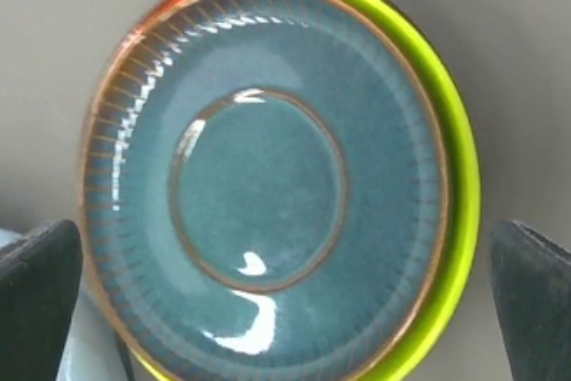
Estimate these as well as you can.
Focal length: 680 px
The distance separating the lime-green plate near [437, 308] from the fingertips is 8.3 centimeters.
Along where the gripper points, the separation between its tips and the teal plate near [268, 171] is 6.4 centimeters.
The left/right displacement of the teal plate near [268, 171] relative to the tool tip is 0.7 centimeters left.
